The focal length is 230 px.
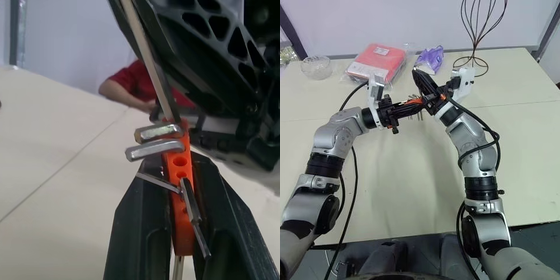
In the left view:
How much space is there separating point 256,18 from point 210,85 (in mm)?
56

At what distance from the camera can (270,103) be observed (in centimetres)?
9.3

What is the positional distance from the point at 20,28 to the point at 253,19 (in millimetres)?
989

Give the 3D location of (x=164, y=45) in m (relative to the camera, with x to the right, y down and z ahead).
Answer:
(0.007, -0.028, 0.068)

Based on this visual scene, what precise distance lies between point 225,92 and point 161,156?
3.4 centimetres

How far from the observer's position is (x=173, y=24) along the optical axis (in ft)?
0.215

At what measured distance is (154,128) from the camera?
0.075 meters

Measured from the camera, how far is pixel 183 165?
7.2cm

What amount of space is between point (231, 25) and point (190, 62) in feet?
0.068

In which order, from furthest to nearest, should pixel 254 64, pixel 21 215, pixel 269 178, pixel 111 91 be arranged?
pixel 111 91 → pixel 21 215 → pixel 269 178 → pixel 254 64

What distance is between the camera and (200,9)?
0.224 feet

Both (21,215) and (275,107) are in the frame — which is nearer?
(275,107)

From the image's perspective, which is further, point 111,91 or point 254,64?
point 111,91

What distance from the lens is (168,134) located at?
75 millimetres

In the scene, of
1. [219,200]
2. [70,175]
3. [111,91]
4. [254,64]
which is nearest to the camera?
[219,200]

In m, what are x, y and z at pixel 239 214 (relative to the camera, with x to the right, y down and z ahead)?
(0.027, 0.020, 0.061)

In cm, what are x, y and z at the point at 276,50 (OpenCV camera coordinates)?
(6.1, -4.0, 9.9)

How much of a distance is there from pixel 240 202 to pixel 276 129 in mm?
50

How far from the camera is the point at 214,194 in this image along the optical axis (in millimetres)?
66

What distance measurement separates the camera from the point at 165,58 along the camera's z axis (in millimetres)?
72

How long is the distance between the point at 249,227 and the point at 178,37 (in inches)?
2.24

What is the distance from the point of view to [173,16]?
6.5 centimetres

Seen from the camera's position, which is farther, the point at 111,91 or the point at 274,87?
the point at 111,91
